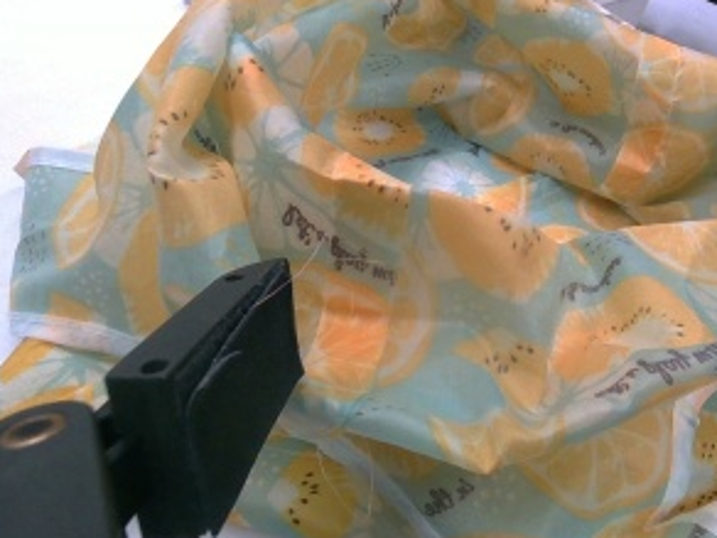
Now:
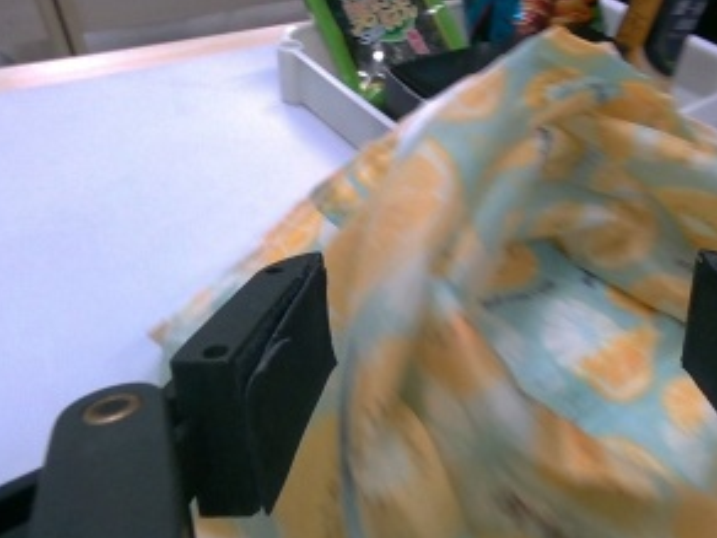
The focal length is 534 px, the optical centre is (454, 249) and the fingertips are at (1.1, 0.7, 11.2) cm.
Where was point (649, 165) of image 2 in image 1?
[513, 19]
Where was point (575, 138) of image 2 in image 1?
[448, 2]
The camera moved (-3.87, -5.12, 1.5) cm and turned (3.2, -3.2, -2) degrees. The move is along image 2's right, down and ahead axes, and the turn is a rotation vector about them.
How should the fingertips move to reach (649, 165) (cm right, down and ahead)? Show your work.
Same point in image 1: (513, 19)
Lens distortion: small
With the camera's turn undone = (513, 19) rotated by (-3.2, 3.2, 2) degrees = (549, 55)
Shift in y = 55 - 165 = -110 px
Pixels from centre = 55 - 249 = -194 px
Depth = (focal length × move down - pixels from centre × move ahead) / shift = (534 × (-5.12) - (-194) × 1.5) / (-110) = (-2734.08 - (-291)) / (-110) = -2443.08 / (-110) = 22.2 cm
Right of the camera = (x - centre x) × depth / focal length = (649 - 454) × 22.2 / 534 = 8.1 cm
Down from the camera = (y - centre y) × depth / focal length = (165 - 249) × 22.2 / 534 = -3.5 cm
Offset = (right, down, depth) - fingertips = (8.1, -3.5, 22.2) - (1.1, 0.7, 11.2) = (7.0, -4.2, 11.0) cm
Between the fingers? no
